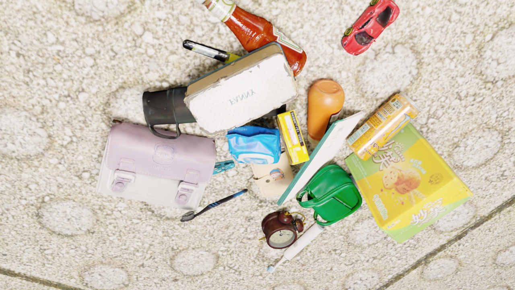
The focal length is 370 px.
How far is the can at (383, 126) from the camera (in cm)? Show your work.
Edge pixels: (353, 152), (411, 100)
Physical span across the view ~ 15.4 cm
Span in the image = sqrt((411 - 353)**2 + (152 - 100)**2) = 78 px
Distance from the camera = focal length * physical span / span in the image = 370 * 15.4 / 78 = 73.1 cm
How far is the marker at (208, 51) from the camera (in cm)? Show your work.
Edge pixels: (182, 42), (236, 59)
Physical span across the view ~ 9.6 cm
Span in the image = sqrt((236 - 182)**2 + (59 - 42)**2) = 57 px
Distance from the camera = focal length * physical span / span in the image = 370 * 9.6 / 57 = 62.3 cm
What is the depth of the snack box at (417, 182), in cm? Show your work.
Edge pixels: (352, 153), (407, 239)
Physical span across the view ~ 19.9 cm
Span in the image = sqrt((407 - 352)**2 + (239 - 153)**2) = 102 px
Distance from the camera = focal length * physical span / span in the image = 370 * 19.9 / 102 = 72.2 cm
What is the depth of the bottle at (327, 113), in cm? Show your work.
Edge pixels: (315, 81), (315, 147)
Physical span across the view ~ 12.5 cm
Span in the image = 147 - 81 = 66 px
Distance from the camera = focal length * physical span / span in the image = 370 * 12.5 / 66 = 70.1 cm
